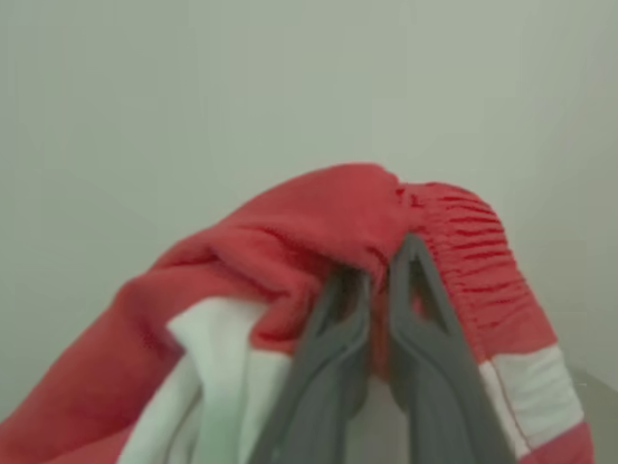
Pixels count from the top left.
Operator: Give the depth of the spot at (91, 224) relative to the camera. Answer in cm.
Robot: The camera is 49.8 cm from the spot at (91, 224).
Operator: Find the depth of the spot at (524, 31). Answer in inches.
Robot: The spot at (524, 31) sits about 23.9 in away.
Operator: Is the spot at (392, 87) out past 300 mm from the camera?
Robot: Yes.
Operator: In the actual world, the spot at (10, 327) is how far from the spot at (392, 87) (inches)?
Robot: Roughly 16.9 in.
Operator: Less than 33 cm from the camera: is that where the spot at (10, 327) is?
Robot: No.
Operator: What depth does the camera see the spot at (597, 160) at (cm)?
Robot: That's 73.8 cm.
